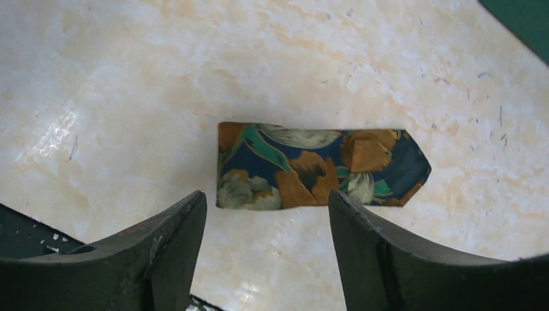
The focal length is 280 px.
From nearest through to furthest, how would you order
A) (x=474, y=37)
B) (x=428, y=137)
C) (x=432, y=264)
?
1. (x=432, y=264)
2. (x=428, y=137)
3. (x=474, y=37)

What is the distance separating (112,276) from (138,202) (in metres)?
0.18

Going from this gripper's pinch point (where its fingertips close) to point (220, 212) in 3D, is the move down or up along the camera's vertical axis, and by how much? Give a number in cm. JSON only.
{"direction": "down", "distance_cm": 2.7}

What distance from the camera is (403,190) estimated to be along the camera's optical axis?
0.29 m

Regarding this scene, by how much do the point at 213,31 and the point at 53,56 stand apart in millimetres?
128

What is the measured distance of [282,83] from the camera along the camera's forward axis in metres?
0.27

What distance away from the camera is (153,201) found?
23.1cm

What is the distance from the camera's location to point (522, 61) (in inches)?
13.84

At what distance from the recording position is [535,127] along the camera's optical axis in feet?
1.15

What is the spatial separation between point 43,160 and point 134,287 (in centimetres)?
20.3

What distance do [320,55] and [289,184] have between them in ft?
0.49

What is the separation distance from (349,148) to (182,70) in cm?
15.8

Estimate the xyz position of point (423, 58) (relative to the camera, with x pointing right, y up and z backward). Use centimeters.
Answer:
(16.6, 11.0, -31.1)

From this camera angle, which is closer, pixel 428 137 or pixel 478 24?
pixel 428 137

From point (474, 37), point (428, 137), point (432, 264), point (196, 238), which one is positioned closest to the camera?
point (432, 264)

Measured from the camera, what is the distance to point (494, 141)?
0.33 m

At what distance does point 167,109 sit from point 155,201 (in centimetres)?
7.8

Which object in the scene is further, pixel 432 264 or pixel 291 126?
pixel 291 126

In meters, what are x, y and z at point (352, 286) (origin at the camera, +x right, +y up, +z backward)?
(0.030, -0.049, -0.106)

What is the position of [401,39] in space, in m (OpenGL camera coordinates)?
(0.138, 0.129, -0.304)

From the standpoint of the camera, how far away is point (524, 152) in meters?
0.34

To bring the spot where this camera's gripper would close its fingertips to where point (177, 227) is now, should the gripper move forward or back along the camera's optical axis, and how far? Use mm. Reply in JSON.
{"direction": "back", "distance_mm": 48}

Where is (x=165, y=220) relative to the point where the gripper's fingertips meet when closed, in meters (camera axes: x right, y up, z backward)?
(-0.035, -0.002, 0.050)

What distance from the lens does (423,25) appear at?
31.3 cm

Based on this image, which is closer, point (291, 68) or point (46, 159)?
point (46, 159)

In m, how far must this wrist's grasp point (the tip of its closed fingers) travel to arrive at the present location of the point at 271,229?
0.12

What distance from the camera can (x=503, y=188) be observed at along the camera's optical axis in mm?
332
